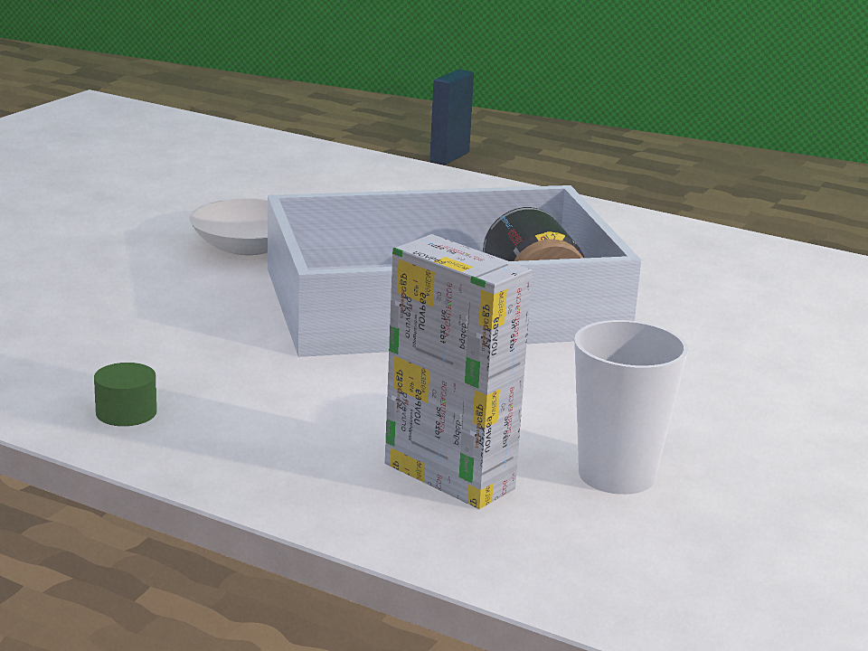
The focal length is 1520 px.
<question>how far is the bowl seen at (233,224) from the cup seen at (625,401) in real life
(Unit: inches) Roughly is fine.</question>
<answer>24 inches</answer>
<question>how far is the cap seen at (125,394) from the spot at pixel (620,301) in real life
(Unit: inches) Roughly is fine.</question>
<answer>18 inches</answer>
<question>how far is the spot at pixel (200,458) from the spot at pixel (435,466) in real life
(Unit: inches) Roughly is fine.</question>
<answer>7 inches</answer>
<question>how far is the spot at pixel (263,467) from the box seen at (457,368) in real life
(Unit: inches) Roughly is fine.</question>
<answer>7 inches</answer>
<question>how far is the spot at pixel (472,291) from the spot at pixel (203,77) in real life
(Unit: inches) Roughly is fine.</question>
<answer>151 inches</answer>
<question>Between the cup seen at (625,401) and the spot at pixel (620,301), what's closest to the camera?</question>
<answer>the cup seen at (625,401)</answer>
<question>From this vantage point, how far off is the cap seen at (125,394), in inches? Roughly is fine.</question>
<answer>45 inches</answer>
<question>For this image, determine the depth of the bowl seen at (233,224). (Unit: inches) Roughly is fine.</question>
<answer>61 inches</answer>
